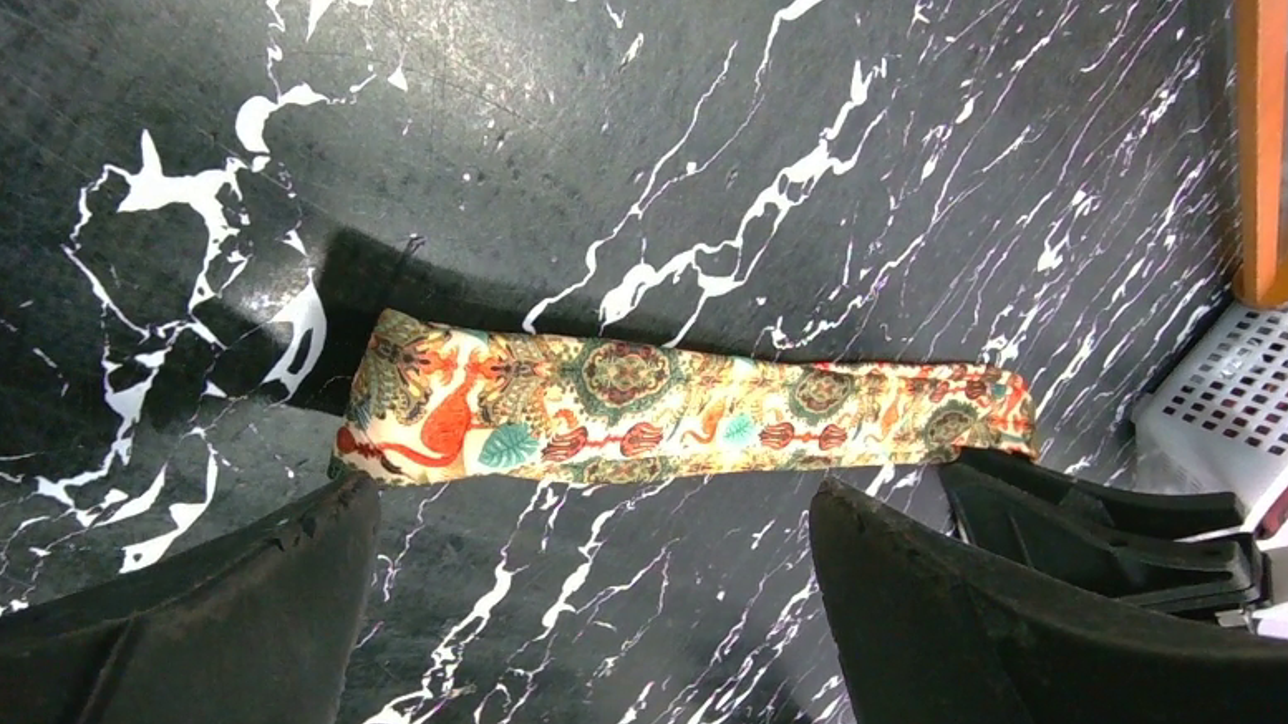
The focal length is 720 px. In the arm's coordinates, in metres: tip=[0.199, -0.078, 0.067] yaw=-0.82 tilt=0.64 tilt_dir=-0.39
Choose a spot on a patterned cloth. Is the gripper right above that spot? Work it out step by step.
Patterned cloth: pixel (541, 406)
Spot straight below the gripper: (521, 413)
Gap right in the image ≈ 0.006 m
Gap up in the image ≈ -0.002 m
Image right, in the arm's axes = (cos(yaw), sin(yaw)) = (cos(-0.82), sin(-0.82)) = (0.682, -0.731)
Image up, in the arm's axes = (-sin(yaw), cos(yaw)) = (0.731, 0.682)
Move = gap right × image right + gap up × image up = 0.006 × (0.682, -0.731) + (-0.002) × (0.731, 0.682) = (0.003, -0.006) m
Goal = tip + move = (0.199, -0.078) + (0.003, -0.006) = (0.202, -0.084) m
Length of the move = √(0.003² + (-0.006)²) = 0.007 m
Lined up (within 0.02 m)? 0.007 < 0.02, so yes
